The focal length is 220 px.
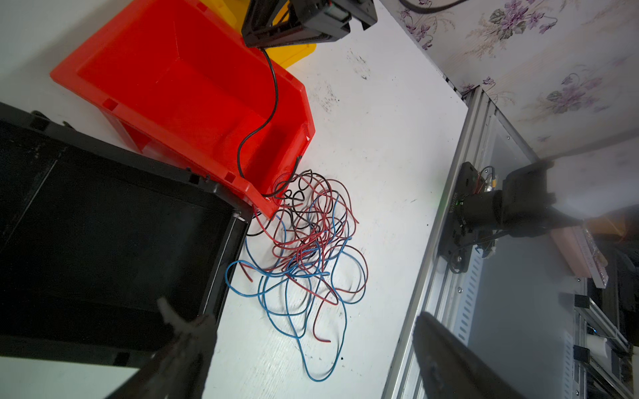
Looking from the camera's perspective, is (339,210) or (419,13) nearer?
(339,210)

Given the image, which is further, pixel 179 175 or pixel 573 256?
pixel 573 256

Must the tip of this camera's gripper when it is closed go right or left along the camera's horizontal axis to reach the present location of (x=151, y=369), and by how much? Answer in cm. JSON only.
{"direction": "left", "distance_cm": 4.8}

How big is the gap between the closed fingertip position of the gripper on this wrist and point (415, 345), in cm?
4.4

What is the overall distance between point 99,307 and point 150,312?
0.036m

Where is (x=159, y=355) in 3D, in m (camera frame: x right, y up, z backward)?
(-0.050, -0.047, -0.071)

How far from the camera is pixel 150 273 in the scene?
207 mm

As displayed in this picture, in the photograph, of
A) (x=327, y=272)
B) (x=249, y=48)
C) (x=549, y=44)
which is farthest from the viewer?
(x=549, y=44)

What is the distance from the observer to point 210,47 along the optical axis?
218 millimetres

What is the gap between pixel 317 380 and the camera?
256 mm

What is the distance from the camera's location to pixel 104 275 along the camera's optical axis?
19.3cm

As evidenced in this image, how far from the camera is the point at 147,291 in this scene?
0.204 m

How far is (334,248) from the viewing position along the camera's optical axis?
0.299m

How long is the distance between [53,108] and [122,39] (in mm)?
99

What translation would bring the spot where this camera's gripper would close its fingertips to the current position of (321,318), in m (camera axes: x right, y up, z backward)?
(0.007, -0.089, -0.179)

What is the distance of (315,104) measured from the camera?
1.063ft

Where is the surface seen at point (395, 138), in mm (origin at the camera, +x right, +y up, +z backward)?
(139, 94, -387)

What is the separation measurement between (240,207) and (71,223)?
0.138 m

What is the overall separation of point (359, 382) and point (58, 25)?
48.0 centimetres

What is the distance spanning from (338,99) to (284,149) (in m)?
0.140

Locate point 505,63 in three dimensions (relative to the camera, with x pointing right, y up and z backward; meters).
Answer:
(0.422, 0.277, -0.497)

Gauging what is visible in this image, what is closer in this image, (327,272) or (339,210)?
(327,272)

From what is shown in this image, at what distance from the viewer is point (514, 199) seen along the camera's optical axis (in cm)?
33.3

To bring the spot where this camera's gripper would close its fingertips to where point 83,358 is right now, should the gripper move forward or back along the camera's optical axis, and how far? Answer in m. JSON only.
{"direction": "forward", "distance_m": 0.034}

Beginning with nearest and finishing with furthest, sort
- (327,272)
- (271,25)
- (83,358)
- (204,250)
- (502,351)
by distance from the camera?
1. (83,358)
2. (271,25)
3. (204,250)
4. (327,272)
5. (502,351)

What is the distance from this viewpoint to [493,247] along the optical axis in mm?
450

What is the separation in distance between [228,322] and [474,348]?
1.349 ft
